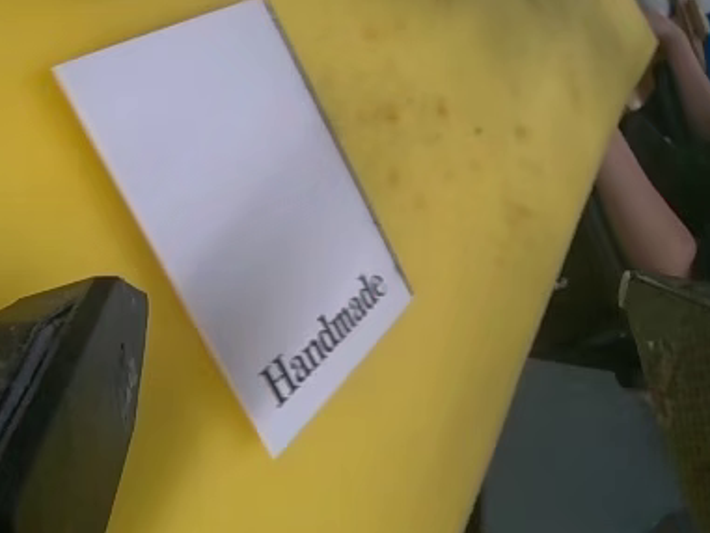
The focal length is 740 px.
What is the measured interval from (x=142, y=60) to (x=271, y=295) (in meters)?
0.05

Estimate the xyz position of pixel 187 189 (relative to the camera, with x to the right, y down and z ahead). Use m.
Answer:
(-0.032, -0.015, 0.137)

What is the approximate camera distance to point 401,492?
0.591ft

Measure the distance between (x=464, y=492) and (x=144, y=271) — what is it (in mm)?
114

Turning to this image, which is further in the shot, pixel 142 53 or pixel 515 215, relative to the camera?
pixel 515 215

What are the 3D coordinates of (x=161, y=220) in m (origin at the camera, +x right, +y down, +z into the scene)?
(-0.035, -0.008, 0.130)

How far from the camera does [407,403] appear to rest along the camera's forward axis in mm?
188

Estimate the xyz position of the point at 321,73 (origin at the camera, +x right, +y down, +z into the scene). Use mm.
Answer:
(-8, -48, 181)

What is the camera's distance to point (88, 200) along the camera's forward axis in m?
0.12

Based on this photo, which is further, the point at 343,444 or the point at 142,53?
the point at 343,444

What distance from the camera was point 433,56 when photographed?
0.23 m

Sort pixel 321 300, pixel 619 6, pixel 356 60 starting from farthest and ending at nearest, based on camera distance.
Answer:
1. pixel 619 6
2. pixel 356 60
3. pixel 321 300

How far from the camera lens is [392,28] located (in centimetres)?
21.1

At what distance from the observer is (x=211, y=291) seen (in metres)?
0.14

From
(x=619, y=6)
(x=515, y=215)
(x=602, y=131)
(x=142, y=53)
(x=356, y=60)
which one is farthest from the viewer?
(x=619, y=6)

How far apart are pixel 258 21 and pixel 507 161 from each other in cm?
11.5

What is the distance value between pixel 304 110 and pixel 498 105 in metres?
0.10

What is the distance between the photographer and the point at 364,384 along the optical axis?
6.94 inches

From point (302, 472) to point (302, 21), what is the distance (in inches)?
4.15

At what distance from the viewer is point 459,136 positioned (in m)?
0.23

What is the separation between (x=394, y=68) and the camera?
0.21 m

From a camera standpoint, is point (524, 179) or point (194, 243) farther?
point (524, 179)

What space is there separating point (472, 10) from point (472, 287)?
10.3cm
